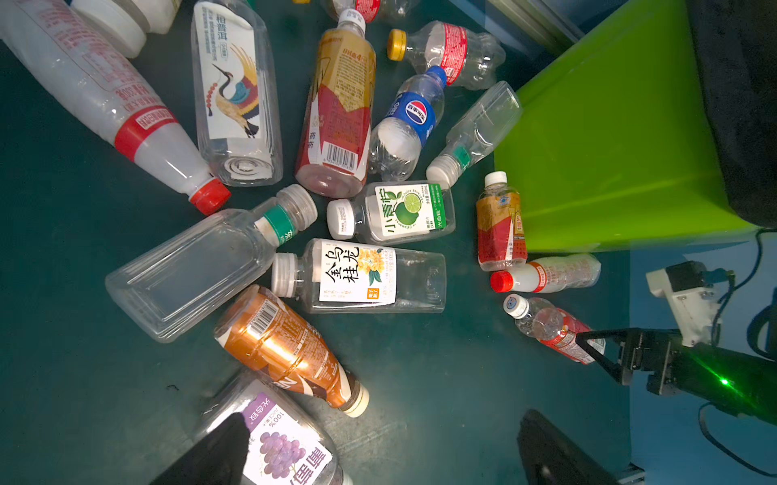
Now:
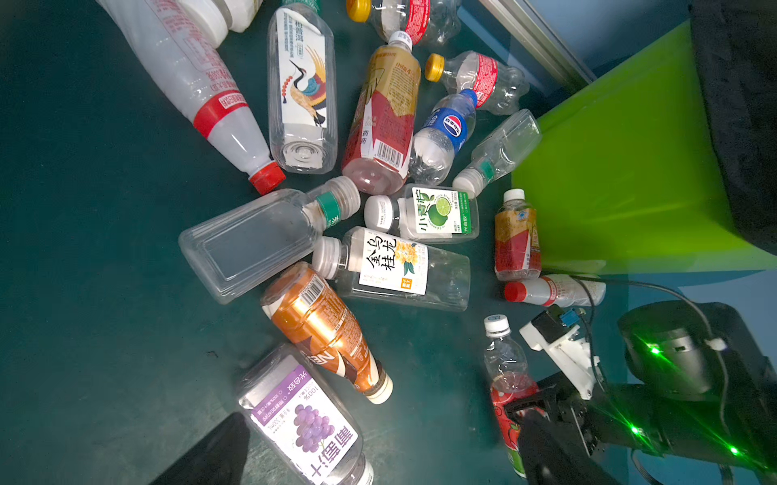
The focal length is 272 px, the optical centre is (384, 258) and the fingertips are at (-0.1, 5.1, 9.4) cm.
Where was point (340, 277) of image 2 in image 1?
[300, 294]
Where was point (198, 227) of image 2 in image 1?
[125, 267]
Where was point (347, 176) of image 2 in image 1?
[299, 184]
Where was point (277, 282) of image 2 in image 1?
[231, 308]
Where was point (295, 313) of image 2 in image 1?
[249, 341]
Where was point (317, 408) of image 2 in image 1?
[285, 433]
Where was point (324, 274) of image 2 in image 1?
[281, 293]
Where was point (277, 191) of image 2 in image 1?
[219, 213]
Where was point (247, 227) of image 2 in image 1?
[182, 259]
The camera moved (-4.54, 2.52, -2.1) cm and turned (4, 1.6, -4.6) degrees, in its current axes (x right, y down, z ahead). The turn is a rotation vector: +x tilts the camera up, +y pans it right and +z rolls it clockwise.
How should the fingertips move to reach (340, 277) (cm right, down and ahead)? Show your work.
Same point in image 1: (300, 294)
Lens distortion: small
Corrected for the turn = (300, 294) rotated by (-4, -1.6, 4.6) degrees = (287, 307)
Parallax in x = 287 - 340 = -53 px
Pixels from centre = 287 - 384 = -97 px
Depth = (focal length × move right - pixels from centre × move ahead) / parallax = (272 × (-4.54) - (-97) × (-2.1)) / (-53) = (-1234.88 - 203.7) / (-53) = -1438.58 / (-53) = 27.1 cm
Right of the camera = (x - centre x) × depth / focal length = (340 - 384) × 27.1 / 272 = -4.4 cm
Down from the camera = (y - centre y) × depth / focal length = (277 - 258) × 27.1 / 272 = 1.9 cm
From the fingertips = (right, down, depth) - fingertips = (-4.4, 1.9, 27.1) - (-0.1, 5.1, 9.4) = (-4.3, -3.2, 17.7) cm
Between the fingers? no
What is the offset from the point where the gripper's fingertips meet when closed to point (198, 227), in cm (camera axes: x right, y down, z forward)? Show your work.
Same point in image 1: (125, 267)
Lens distortion: small
Corrected for the turn = (125, 267) rotated by (-4, -1.6, 4.6) degrees = (109, 265)
Parallax in x = 109 - 198 = -89 px
Pixels from centre = 109 - 384 = -275 px
Depth = (focal length × move right - pixels from centre × move ahead) / parallax = (272 × (-4.54) - (-275) × (-2.1)) / (-89) = (-1234.88 - 577.5) / (-89) = -1812.38 / (-89) = 20.4 cm
Right of the camera = (x - centre x) × depth / focal length = (198 - 384) × 20.4 / 272 = -13.9 cm
Down from the camera = (y - centre y) × depth / focal length = (227 - 258) × 20.4 / 272 = -2.3 cm
From the fingertips = (right, down, depth) - fingertips = (-13.9, -2.3, 20.4) - (-0.1, 5.1, 9.4) = (-13.8, -7.4, 11.0) cm
Between the fingers? no
